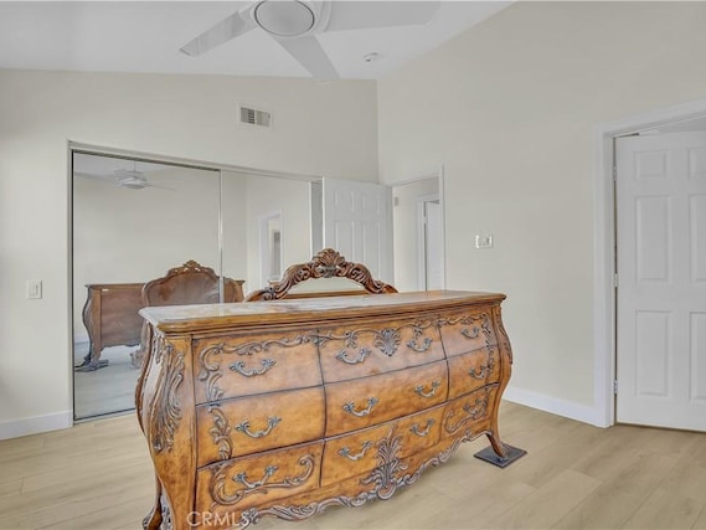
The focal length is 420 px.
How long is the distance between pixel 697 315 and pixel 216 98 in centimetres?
406

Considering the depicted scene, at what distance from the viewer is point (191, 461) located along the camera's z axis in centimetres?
132

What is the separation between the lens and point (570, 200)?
10.1ft

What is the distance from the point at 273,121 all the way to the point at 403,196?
260 centimetres

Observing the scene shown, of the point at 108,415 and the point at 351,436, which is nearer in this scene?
the point at 351,436

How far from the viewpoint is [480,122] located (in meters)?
3.70

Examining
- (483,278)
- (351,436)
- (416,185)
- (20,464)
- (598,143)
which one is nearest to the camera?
(351,436)

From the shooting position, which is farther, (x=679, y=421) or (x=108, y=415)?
(x=108, y=415)

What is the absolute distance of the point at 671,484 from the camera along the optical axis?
6.89ft

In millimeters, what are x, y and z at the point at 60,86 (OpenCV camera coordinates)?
(-2093, -1279, 3026)

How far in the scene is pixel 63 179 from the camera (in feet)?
9.94

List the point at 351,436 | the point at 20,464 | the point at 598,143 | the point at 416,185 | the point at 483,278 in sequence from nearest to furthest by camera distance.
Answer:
1. the point at 351,436
2. the point at 20,464
3. the point at 598,143
4. the point at 483,278
5. the point at 416,185

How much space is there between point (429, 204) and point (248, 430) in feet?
16.7

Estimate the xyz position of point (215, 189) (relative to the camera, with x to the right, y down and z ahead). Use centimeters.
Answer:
(-124, -68, 378)

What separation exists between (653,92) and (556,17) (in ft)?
3.22

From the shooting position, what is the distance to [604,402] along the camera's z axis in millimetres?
2895

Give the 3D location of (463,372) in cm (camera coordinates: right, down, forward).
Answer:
(54, 53, 203)

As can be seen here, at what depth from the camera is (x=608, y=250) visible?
291cm

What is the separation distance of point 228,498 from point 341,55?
3.67 metres

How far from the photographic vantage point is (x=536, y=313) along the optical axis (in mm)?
3318

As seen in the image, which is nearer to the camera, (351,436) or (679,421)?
(351,436)

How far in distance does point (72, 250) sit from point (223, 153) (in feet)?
4.67

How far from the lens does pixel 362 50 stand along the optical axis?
12.6ft
